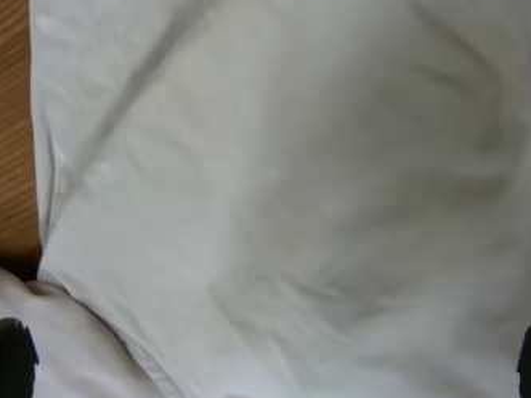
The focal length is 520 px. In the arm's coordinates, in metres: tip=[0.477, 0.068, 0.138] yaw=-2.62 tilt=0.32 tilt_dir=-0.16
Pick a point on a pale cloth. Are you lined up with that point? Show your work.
Pale cloth: pixel (350, 191)
Going straight down, the gripper lands at: (359, 165)
Offset right in the picture ≈ -0.003 m
Offset up in the picture ≈ -0.012 m
Picture right, in the arm's axes = (cos(yaw), sin(yaw)) = (cos(-2.62), sin(-2.62)) = (-0.867, -0.498)
Picture up, in the arm's axes = (-sin(yaw), cos(yaw)) = (0.498, -0.867)
Move = offset right · picture right + offset up · picture up = -0.003 · (-0.867, -0.498) + (-0.012) · (0.498, -0.867) = (-0.003, 0.012) m
New position = tip + move = (0.477, 0.068) + (-0.003, 0.012) = (0.474, 0.080) m
Length of the move = √((-0.003)² + 0.012²) = 0.012 m
Lined up (within 0.02 m)? 0.012 < 0.02, so yes
